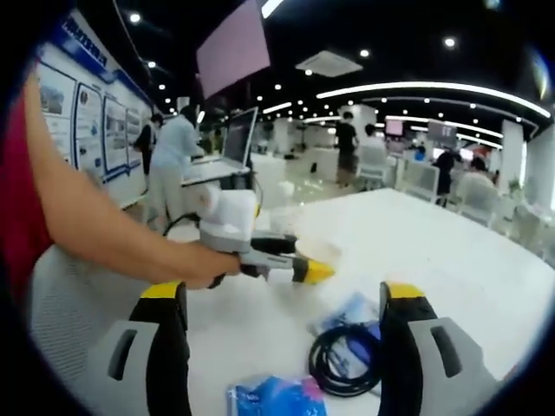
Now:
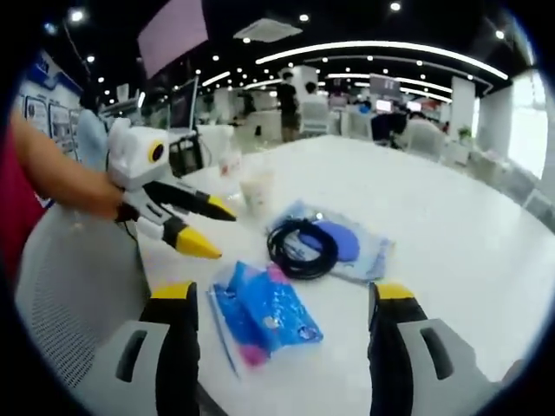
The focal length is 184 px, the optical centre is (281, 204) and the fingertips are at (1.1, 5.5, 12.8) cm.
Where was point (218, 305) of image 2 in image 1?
[235, 406]
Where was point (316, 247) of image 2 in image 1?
[364, 357]
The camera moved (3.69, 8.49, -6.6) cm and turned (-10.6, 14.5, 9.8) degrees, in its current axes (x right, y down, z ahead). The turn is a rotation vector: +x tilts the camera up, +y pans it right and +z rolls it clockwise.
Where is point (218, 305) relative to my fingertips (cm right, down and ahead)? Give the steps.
In image 1: (235, 406)
Lens distortion: too large to triangulate
Depth by eye: about 19.9 cm
Right of the camera: about -8.0 cm
Down from the camera: about 12.8 cm
From the fingertips = (right, down, depth) - fingertips = (-8.0, 12.8, 19.9) - (1.1, 5.5, 12.8) = (-9.1, 7.3, 7.1) cm
Between the fingers? no
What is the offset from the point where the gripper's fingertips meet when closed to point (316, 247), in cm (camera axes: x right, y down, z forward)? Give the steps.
In image 1: (364, 357)
Lens distortion: too large to triangulate
Depth by eye: about 29.0 cm
Right of the camera: about 5.8 cm
Down from the camera: about 6.9 cm
From the fingertips = (right, down, depth) - fingertips = (5.8, 6.9, 29.0) - (1.1, 5.5, 12.8) = (4.7, 1.4, 16.2) cm
Between the fingers? no
